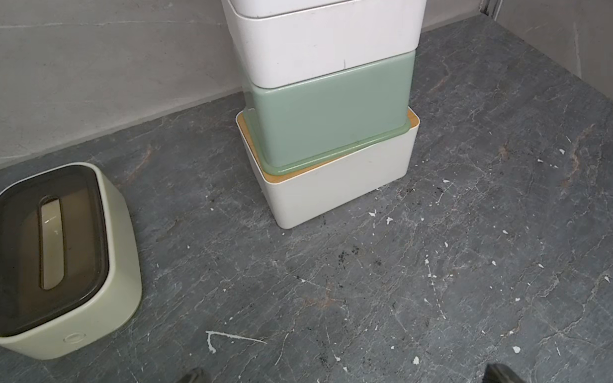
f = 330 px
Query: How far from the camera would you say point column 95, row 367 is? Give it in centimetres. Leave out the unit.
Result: 37.8
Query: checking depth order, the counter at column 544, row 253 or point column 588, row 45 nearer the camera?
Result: counter at column 544, row 253
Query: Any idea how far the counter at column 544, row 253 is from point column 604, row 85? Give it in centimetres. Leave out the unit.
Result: 45.8
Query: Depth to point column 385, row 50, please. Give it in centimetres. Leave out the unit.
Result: 32.2
